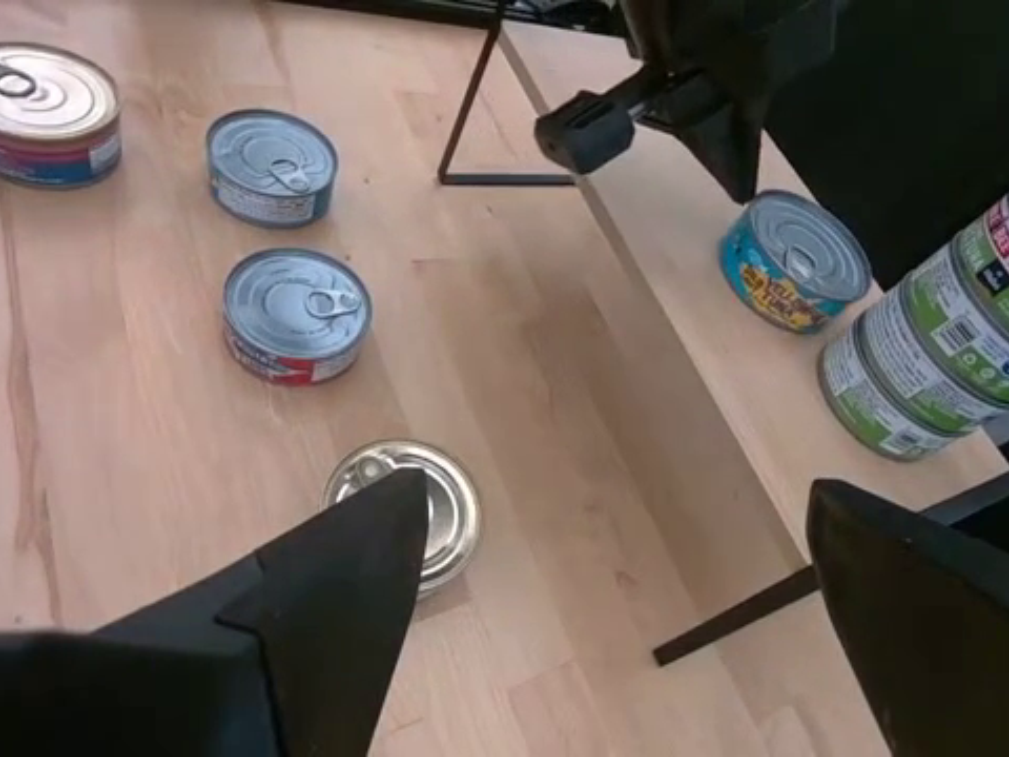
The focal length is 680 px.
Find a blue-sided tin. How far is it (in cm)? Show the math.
Pixel: (791, 253)
Edge pixels: (745, 215), (840, 310)
Size in the image = √((840 − 745)² + (310 − 215)²) = 134 px
Real size ≈ 7.6 cm
Distance from the camera = focal length × real size / size in the image = 680 × 7.6 / 134 = 38.6 cm
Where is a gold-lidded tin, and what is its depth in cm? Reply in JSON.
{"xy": [398, 453], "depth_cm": 37.3}
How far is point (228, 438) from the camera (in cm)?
38.0
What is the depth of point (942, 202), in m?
1.23
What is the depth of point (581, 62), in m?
0.47
